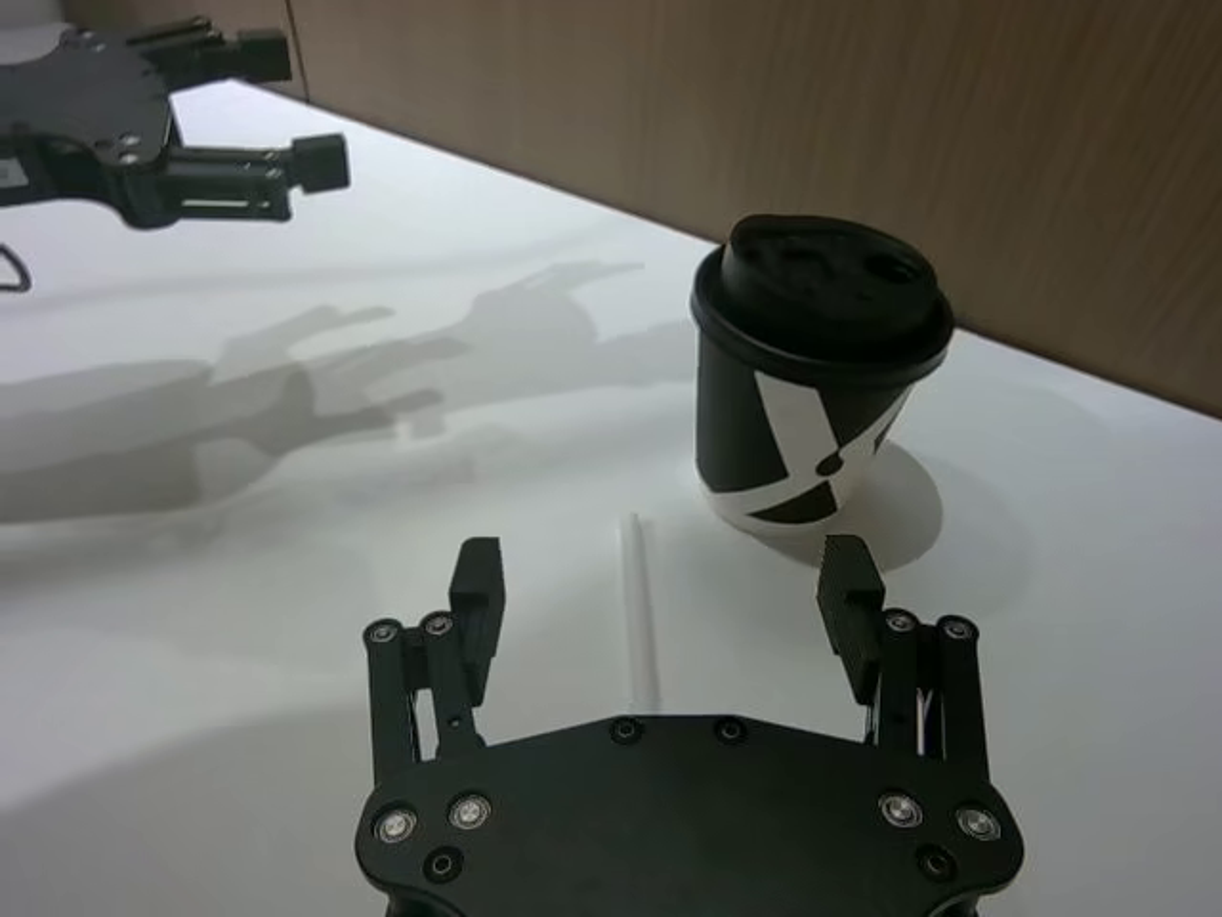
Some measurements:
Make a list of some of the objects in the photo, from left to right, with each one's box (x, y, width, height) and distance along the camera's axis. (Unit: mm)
- white straw: [621, 514, 40, 200]; 256 mm
- black paper coffee cup: [691, 216, 264, 319]; 237 mm

